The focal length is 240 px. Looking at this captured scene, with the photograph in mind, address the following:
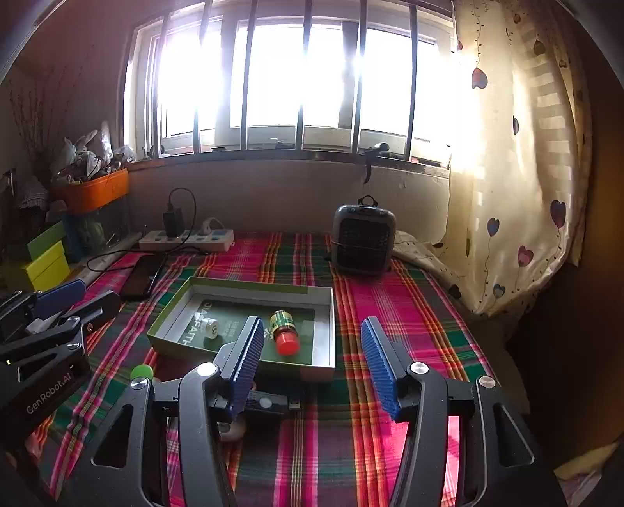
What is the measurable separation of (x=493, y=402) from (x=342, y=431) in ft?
0.67

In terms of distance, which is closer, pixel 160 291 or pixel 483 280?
pixel 160 291

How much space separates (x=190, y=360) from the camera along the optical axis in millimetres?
258

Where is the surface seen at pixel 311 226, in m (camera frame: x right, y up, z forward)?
(0.003, 0.094, 0.630)

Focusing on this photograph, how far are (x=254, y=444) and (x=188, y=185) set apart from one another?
2.022ft

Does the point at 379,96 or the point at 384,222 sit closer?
the point at 384,222

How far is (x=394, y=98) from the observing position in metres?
0.53

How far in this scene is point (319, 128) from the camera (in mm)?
587

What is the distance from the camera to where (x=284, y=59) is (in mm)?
479

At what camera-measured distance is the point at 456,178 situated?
0.48 meters

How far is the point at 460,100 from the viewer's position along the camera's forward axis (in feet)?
1.43

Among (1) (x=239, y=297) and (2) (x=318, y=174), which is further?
(2) (x=318, y=174)

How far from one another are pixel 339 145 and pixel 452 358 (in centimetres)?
57.9

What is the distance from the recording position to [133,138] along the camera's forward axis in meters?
0.56

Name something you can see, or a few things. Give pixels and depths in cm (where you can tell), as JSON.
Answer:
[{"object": "red-cap bottle", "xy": [284, 335], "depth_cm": 28.6}, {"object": "small clear jar", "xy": [211, 326]}]

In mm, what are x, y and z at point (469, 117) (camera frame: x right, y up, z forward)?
(397, 360, 419)

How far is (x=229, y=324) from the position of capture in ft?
1.09

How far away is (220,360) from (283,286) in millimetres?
286
